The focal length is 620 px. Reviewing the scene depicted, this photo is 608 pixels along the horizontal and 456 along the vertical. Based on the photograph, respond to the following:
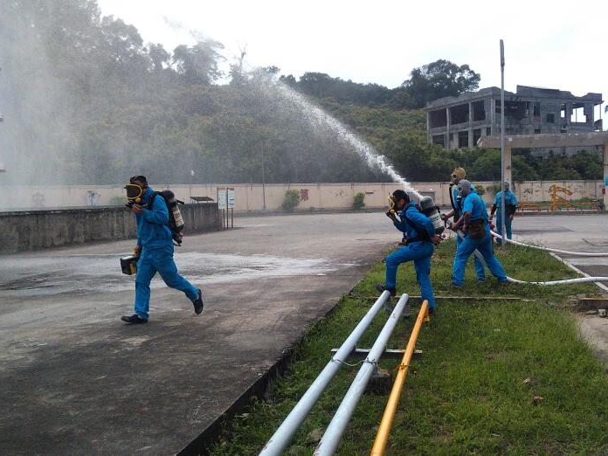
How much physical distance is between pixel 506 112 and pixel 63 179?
143 ft

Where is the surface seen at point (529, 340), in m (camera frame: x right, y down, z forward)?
(2.22, 1.10, 5.91)

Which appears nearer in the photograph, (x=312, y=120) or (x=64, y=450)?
(x=64, y=450)

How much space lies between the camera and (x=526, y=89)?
6298cm

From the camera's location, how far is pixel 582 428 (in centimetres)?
387

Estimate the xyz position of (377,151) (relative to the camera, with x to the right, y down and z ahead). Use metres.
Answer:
(7.48, -7.72, 61.80)

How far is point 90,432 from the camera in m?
4.08

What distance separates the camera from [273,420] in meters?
4.37

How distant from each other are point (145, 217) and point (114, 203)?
32171 mm

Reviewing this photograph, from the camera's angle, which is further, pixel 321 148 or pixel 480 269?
pixel 321 148

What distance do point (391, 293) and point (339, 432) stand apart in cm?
433

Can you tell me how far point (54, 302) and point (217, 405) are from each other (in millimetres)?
5667

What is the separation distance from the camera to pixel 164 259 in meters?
7.39

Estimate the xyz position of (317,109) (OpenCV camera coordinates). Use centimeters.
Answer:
(164, -1395, 7264)

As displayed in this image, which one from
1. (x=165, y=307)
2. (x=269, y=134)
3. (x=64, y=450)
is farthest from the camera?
(x=269, y=134)

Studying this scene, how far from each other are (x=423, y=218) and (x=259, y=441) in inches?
139

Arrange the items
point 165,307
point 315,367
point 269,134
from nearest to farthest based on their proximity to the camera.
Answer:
point 315,367
point 165,307
point 269,134

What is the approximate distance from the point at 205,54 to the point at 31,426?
8010 centimetres

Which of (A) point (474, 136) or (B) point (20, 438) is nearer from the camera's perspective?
(B) point (20, 438)

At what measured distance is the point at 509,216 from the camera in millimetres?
15129

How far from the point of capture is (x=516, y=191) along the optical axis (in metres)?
53.8

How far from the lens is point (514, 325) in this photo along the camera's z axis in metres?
6.56

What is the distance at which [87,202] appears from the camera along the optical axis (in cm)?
4481
